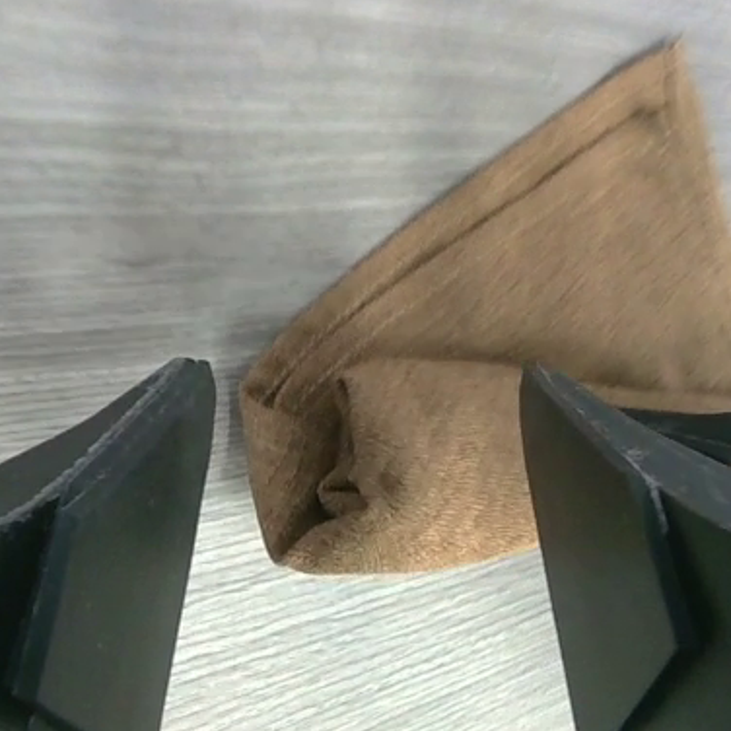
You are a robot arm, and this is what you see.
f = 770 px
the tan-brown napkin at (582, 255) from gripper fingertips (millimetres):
125
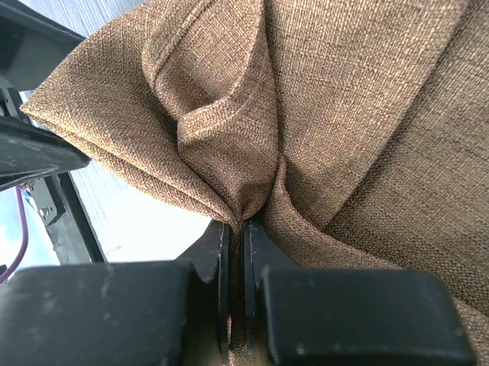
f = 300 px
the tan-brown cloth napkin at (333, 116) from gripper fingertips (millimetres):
68
